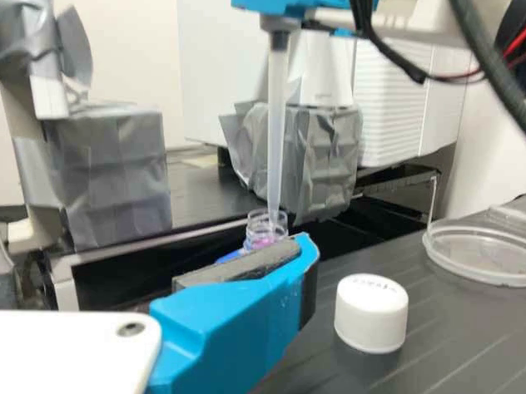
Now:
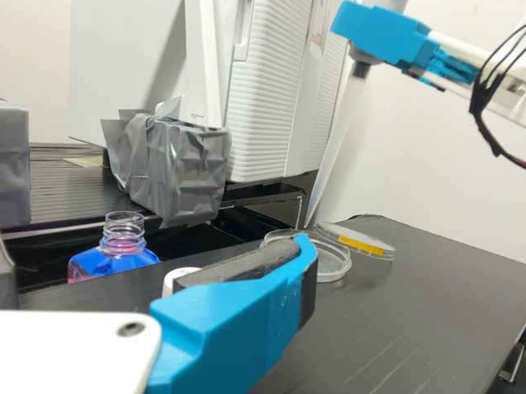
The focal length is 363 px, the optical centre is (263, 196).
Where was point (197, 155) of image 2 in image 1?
[328, 140]
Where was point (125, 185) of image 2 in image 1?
[248, 182]
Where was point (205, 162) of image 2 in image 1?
[337, 147]
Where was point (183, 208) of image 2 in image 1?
[316, 201]
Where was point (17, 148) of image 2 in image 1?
[155, 152]
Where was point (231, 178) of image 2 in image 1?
[363, 162]
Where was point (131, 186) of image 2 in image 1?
[255, 182]
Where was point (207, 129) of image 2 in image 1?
[337, 109]
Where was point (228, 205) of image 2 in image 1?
[356, 194]
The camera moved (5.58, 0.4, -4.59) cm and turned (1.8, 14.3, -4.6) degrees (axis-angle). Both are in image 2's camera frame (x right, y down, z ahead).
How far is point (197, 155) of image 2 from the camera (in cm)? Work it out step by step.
Same point in image 1: (328, 140)
Lens distortion: small
Without the rotation = (328, 140) rotated by (-1.8, -14.3, 4.6) degrees = (240, 154)
Parallax in x = 240 - 197 = 43 px
Pixels from centre = 240 - 263 = -23 px
Depth = (focal length * move right - pixels from centre * move ahead) / parallax = (363 * 5.58 - (-23) * (-4.59)) / 43 = (2025.54 - 105.57) / 43 = 1919.97 / 43 = 44.7 cm
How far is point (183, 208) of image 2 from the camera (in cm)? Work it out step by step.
Same point in image 1: (316, 201)
Lens distortion: small
Without the rotation = (316, 201) rotated by (-1.8, -14.3, 4.6) degrees = (224, 213)
Parallax in x = 224 - 183 = 41 px
Pixels from centre = 224 - 263 = -39 px
Depth = (focal length * move right - pixels from centre * move ahead) / parallax = (363 * 5.58 - (-39) * (-4.59)) / 41 = (2025.54 - 179.01) / 41 = 1846.53 / 41 = 45.0 cm
